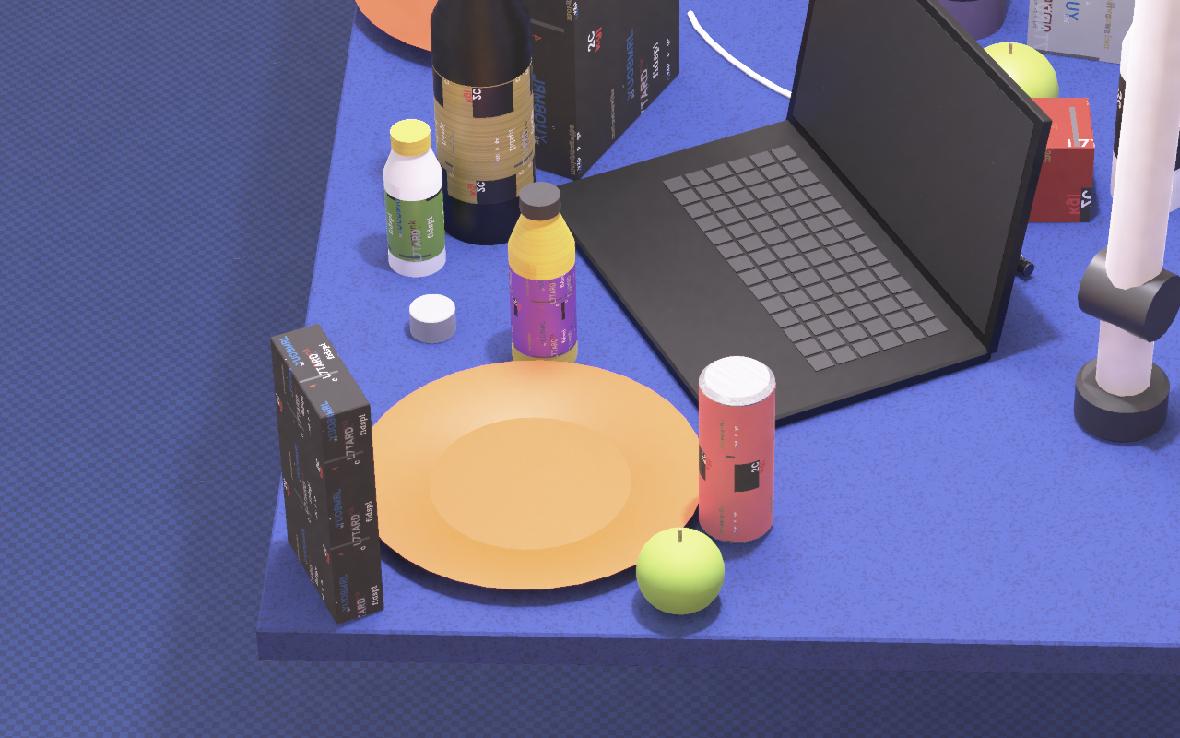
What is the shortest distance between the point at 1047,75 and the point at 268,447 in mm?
1277

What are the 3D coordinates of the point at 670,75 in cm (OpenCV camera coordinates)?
(6.6, -24.0, 320.3)

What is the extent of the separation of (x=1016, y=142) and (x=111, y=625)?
1400mm

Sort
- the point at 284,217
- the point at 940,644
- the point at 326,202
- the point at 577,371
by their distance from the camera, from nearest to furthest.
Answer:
1. the point at 940,644
2. the point at 577,371
3. the point at 326,202
4. the point at 284,217

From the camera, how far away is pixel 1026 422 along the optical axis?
2.867 metres

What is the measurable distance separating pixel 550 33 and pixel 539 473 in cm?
39.2

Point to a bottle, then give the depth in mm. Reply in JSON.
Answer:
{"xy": [542, 279], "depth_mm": 2863}

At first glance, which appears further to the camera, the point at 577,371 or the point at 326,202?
the point at 326,202

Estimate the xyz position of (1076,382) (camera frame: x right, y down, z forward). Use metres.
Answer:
(0.354, 0.010, 2.852)

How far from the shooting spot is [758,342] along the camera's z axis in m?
2.925

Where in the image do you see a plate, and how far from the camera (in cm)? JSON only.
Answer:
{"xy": [532, 473], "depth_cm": 282.5}

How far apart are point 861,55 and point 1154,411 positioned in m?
0.387

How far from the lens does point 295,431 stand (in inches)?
105.00

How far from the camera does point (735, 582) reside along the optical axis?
2737 millimetres

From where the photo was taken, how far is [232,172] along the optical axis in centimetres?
450.5

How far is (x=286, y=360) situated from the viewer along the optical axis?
8.662 ft

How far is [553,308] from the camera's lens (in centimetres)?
288.2

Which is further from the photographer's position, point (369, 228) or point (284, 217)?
point (284, 217)

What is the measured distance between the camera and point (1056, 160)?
9.891 ft
